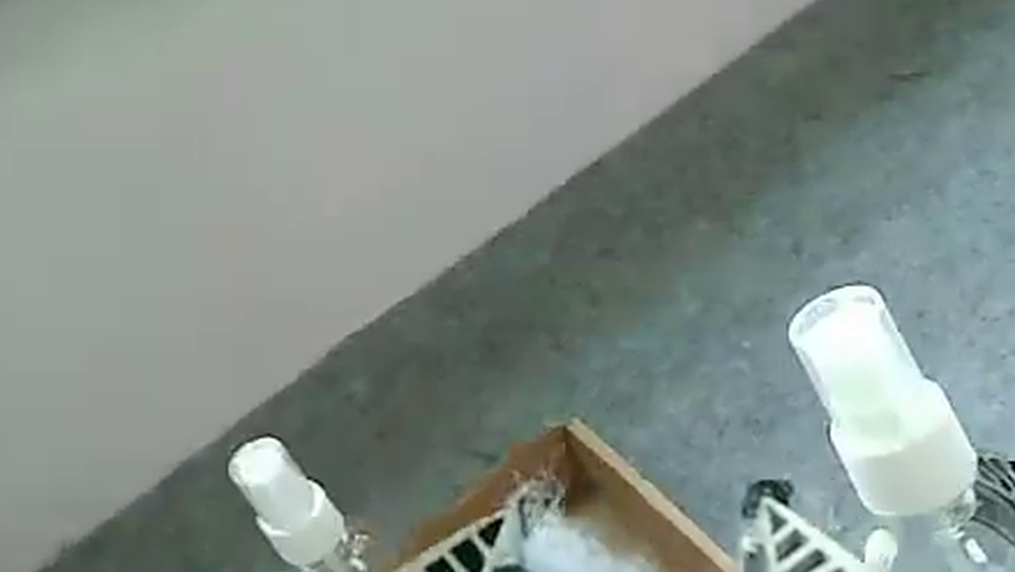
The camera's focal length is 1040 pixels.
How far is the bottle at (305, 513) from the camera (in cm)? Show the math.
Physical span: about 2.2 cm
Endpoints: (272, 544), (327, 494)
Span in pixels = sqrt((327 - 272)^2 + (544 - 494)^2) = 74 px
Depth = focal length * physical span / span in pixels = 1040 * 2.2 / 74 = 30.9 cm
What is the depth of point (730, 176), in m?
0.546
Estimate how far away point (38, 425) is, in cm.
47.5
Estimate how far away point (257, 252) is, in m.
0.496
